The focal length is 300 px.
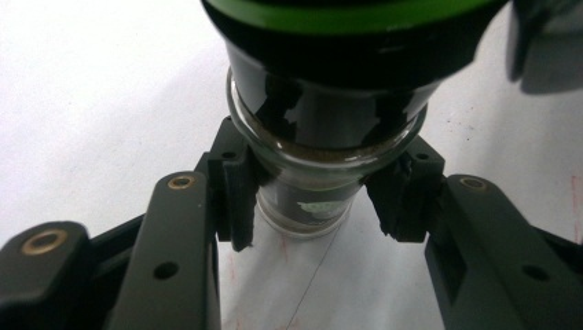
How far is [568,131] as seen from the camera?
0.152 m

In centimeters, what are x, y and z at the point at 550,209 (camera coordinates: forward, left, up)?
(13.5, -11.8, -2.0)

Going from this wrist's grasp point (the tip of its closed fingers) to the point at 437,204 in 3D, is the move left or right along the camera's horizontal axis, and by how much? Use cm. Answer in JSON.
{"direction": "right", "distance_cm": 2.5}

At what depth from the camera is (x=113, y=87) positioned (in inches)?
6.12

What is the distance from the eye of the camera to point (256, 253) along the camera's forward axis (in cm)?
12.4

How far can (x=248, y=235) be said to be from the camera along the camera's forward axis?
7.0cm

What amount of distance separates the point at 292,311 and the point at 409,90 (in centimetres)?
10.5

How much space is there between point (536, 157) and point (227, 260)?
0.155 meters

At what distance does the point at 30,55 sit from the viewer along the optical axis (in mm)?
162

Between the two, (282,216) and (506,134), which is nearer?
(282,216)

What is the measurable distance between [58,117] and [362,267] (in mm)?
161

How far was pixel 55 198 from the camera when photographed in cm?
13.0

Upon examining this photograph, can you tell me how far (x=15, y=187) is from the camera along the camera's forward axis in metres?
0.132

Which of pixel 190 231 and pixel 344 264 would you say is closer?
pixel 190 231

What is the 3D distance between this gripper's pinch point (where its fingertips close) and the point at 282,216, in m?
0.026

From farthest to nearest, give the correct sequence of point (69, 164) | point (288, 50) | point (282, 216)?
point (69, 164), point (282, 216), point (288, 50)

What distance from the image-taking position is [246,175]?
65 mm

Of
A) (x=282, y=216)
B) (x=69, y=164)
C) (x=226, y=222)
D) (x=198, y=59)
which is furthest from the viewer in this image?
(x=198, y=59)

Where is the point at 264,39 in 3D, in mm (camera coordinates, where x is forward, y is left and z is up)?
(31, 3, 13)

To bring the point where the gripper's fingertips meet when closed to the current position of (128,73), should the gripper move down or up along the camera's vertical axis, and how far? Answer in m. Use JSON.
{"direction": "up", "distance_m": 0.045}

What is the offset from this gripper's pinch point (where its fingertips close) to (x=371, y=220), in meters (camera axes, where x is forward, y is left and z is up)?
(0.023, -0.030, -0.029)

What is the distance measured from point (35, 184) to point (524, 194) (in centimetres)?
22.3

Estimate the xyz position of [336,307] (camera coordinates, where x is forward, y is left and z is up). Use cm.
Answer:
(11.6, -1.7, -5.6)

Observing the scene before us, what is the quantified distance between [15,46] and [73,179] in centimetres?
9.5

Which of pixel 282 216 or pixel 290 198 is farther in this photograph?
pixel 282 216

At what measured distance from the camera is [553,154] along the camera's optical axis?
14.6 cm

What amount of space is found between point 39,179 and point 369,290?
0.152 m
